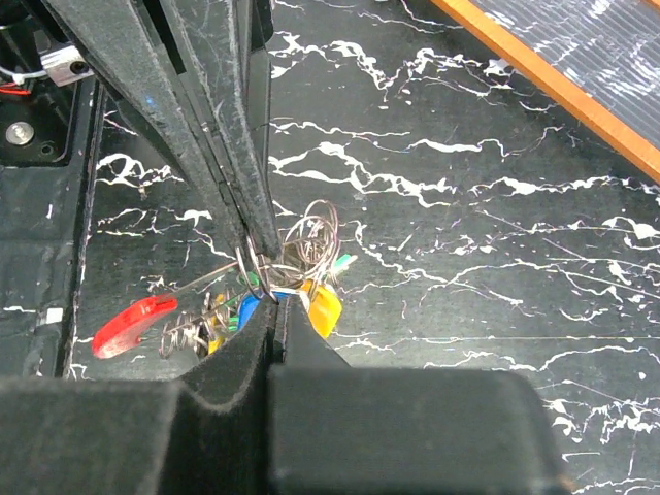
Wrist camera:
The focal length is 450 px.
(1) Tell me the distance from the viewpoint to the spot at (558,272). Tell me briefly.
Solution: It's about 36 centimeters away.
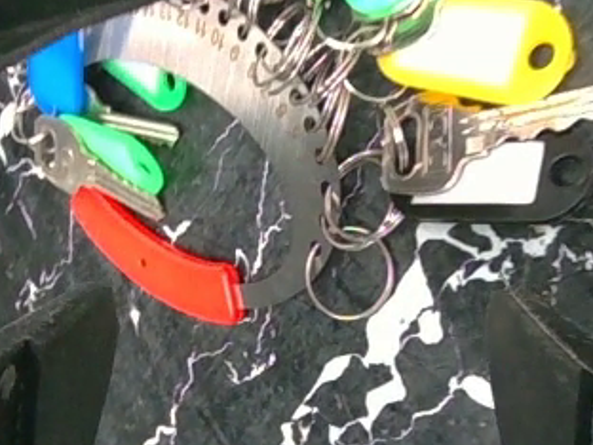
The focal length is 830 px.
(2) Tell me the distance from the viewpoint to the spot at (419,301). Tell me briefly.
Solution: It's about 20 centimeters away.
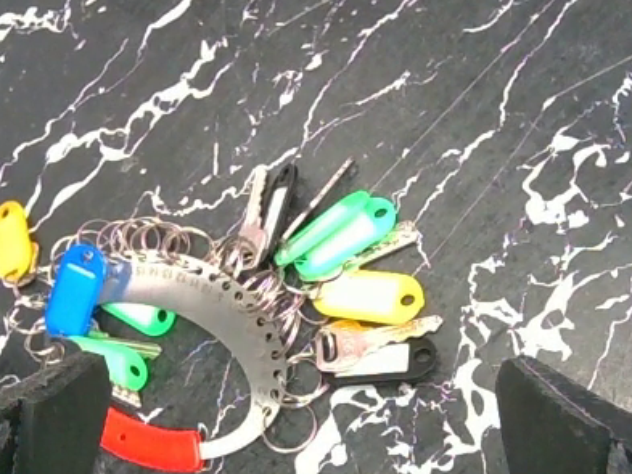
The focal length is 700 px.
(3) Tell me the distance from the viewpoint to the spot at (605,113). Tell me briefly.
Solution: It's about 28 centimeters away.
